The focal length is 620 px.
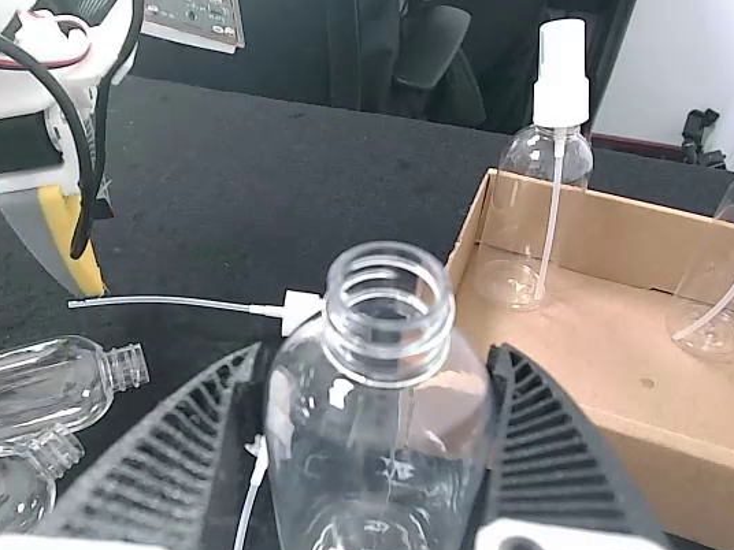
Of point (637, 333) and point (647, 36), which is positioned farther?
point (647, 36)

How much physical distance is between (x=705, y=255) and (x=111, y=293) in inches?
12.39

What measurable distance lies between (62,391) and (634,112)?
153.5 cm

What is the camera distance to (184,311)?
33.2 centimetres

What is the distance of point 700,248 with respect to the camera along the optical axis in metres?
0.328

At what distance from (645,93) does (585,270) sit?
1.306 metres

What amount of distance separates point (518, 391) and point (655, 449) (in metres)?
0.144

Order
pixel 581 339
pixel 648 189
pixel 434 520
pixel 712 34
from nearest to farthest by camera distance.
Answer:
pixel 434 520 → pixel 581 339 → pixel 648 189 → pixel 712 34

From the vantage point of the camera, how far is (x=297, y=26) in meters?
0.721

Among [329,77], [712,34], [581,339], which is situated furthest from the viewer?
[712,34]

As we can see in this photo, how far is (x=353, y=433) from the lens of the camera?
0.341 feet

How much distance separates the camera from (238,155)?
44.0cm

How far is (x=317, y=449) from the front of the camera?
0.107 metres

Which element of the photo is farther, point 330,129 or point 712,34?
point 712,34

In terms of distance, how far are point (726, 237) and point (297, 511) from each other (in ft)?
0.900

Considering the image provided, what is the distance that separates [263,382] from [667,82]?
157.9 centimetres

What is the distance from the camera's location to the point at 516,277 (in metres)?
0.336

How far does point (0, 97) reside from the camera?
214 millimetres

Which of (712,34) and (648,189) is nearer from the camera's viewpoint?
(648,189)

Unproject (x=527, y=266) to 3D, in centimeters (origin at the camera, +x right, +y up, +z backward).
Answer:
(8.4, 0.5, -33.2)

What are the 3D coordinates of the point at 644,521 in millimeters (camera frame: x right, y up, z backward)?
(36, -32, -85)

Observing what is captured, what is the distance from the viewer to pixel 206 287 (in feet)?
1.131

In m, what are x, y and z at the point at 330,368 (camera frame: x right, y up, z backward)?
(-0.006, -0.016, -0.107)
